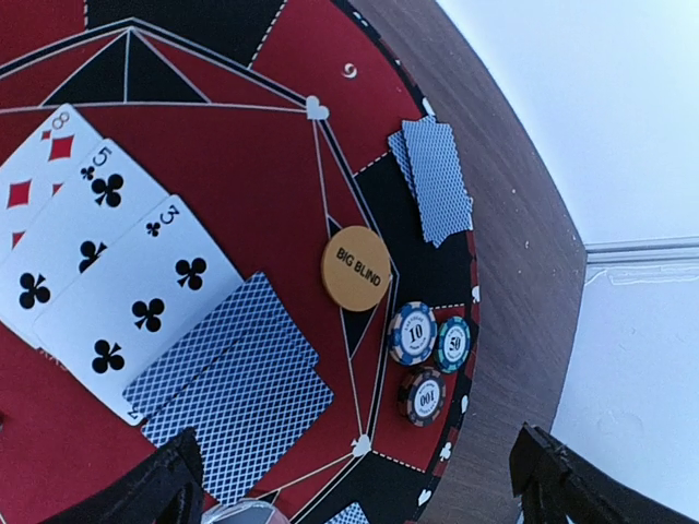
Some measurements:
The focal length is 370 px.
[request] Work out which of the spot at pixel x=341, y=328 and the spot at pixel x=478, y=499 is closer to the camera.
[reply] the spot at pixel x=341, y=328
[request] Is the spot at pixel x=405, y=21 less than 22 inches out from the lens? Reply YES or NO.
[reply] YES
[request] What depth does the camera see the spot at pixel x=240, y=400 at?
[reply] roughly 6.5 inches
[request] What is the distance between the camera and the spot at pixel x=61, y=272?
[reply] roughly 4.5 inches
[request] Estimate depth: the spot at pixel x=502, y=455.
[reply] roughly 12.9 inches
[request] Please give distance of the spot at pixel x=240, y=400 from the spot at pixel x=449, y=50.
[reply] roughly 12.9 inches
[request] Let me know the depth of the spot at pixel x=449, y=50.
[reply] roughly 11.8 inches
